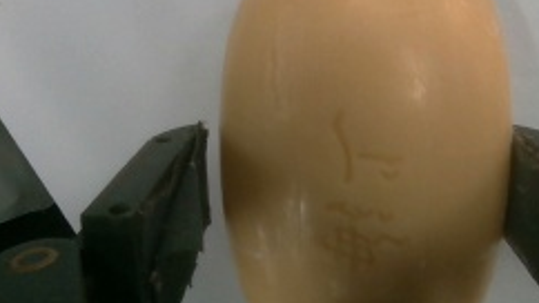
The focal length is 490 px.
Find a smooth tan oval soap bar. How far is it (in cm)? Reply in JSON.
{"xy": [366, 123], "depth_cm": 7.6}
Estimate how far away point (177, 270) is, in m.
0.079
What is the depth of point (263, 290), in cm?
8.5
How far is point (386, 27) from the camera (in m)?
0.074
